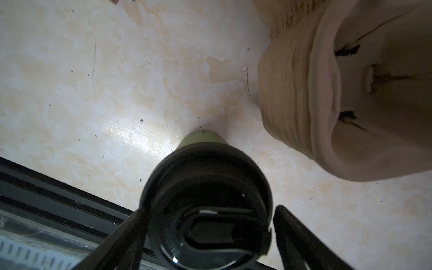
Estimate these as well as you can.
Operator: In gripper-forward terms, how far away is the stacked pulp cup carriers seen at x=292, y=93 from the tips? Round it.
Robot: 0.03 m
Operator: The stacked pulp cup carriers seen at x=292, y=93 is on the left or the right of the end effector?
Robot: right
